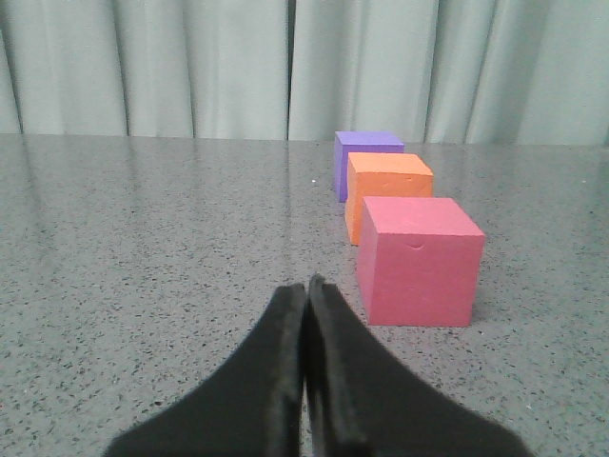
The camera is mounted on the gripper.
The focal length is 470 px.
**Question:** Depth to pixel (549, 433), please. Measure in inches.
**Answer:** Around 8.2 in.

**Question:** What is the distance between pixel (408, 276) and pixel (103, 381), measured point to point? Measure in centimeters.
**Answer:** Somewhere around 16.8 cm.

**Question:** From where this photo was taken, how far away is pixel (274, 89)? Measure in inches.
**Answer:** Pixel (274, 89) sits about 26.8 in away.

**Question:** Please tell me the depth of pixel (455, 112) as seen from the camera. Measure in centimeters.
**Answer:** 70.3 cm from the camera.

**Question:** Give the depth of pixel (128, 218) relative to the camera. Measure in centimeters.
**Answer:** 41.7 cm from the camera.

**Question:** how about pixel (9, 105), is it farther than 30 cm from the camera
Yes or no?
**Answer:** yes

